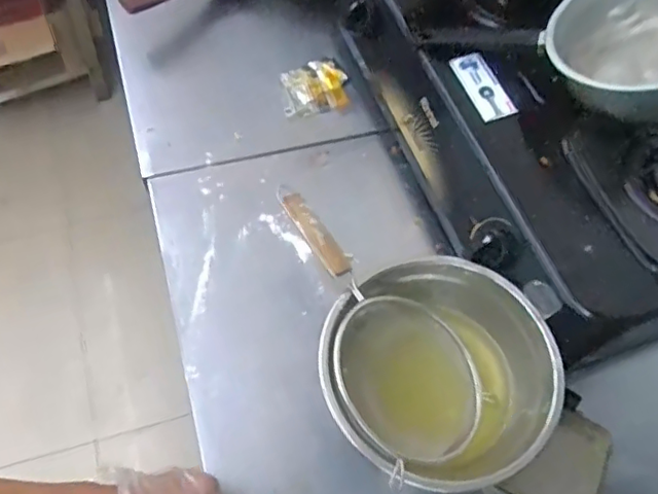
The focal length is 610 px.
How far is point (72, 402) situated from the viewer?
170.6cm

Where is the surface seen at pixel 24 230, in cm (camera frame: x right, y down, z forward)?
(-91.3, -5.1, 180.2)

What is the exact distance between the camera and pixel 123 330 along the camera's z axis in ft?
5.807

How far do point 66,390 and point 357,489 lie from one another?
1376 millimetres

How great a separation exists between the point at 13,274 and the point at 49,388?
35.5 cm

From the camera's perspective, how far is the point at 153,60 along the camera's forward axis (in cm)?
86.7

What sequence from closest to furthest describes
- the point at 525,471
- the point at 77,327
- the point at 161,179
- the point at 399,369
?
the point at 525,471, the point at 399,369, the point at 161,179, the point at 77,327

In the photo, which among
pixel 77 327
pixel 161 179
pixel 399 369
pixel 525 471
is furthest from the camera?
pixel 77 327

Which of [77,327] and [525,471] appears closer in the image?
[525,471]

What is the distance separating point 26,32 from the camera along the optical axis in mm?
1644

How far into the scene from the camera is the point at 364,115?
2.635 ft

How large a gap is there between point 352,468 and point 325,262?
0.200 metres

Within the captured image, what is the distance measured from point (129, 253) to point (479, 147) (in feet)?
4.766

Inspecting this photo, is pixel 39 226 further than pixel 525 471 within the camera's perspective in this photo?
Yes

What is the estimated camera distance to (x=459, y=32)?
0.712 m

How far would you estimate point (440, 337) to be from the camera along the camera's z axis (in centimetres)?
63.8

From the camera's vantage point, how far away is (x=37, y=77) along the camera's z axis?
1.764 m

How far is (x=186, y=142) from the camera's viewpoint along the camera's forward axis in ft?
2.773

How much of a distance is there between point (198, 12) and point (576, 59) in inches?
20.33

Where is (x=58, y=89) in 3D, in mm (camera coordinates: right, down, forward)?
(-832, -485, 1850)

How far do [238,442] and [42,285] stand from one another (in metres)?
1.390

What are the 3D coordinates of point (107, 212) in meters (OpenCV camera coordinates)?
(-0.699, -0.109, 1.905)

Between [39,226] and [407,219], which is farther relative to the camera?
[39,226]
